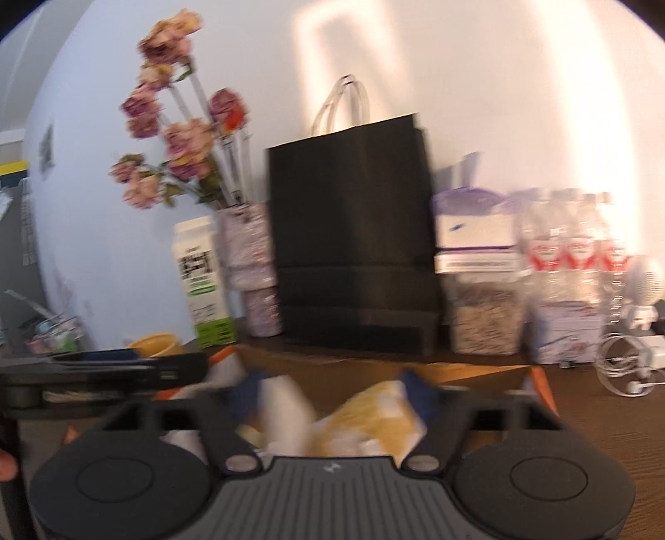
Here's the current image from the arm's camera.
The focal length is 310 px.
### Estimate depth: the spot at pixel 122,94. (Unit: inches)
Approximately 28.1 inches.

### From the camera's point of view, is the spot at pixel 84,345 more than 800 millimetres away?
Yes.

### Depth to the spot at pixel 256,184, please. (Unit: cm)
Approximately 57.7 centimetres.

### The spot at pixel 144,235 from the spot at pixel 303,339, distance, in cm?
Approximately 67.6 centimetres.

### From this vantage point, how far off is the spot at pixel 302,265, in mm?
Approximately 479 millimetres.

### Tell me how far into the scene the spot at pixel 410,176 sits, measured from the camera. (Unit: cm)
Approximately 36.2 centimetres.

